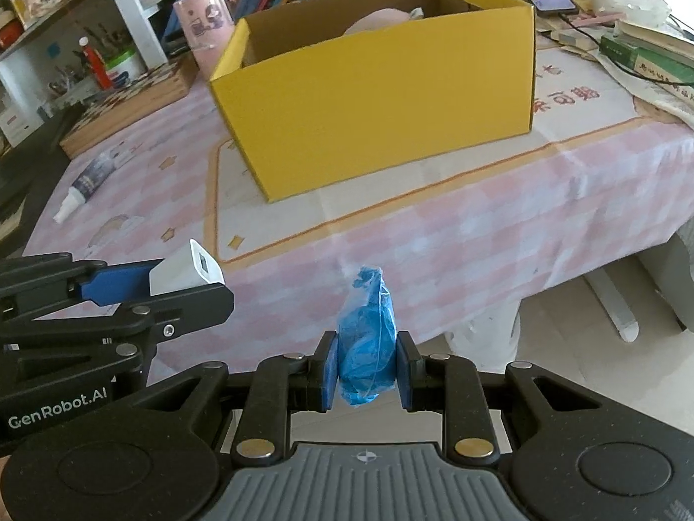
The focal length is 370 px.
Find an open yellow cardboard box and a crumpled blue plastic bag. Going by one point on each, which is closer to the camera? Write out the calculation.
Open yellow cardboard box: pixel (377, 104), depth ≈ 25.3 cm
Crumpled blue plastic bag: pixel (366, 344), depth ≈ 13.3 cm
Comparison: 13.3 < 25.3
Answer: crumpled blue plastic bag
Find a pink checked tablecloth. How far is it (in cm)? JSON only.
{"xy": [427, 239], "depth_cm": 26.7}
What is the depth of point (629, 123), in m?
0.285
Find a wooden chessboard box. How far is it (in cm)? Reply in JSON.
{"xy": [128, 104], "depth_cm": 51.8}
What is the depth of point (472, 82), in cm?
25.1
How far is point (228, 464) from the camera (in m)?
0.053
